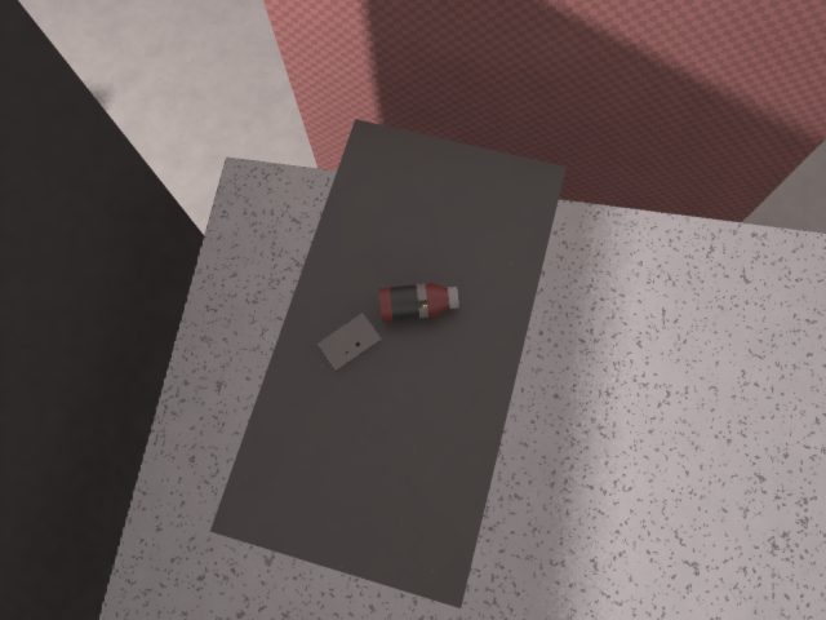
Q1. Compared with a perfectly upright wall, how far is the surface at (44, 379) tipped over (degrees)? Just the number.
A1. 0

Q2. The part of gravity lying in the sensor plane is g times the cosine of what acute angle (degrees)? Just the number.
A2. 72

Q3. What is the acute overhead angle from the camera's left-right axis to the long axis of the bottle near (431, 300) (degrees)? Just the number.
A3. 6

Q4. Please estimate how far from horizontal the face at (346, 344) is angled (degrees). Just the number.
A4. 1

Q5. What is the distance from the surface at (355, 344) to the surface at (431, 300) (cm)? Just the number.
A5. 13

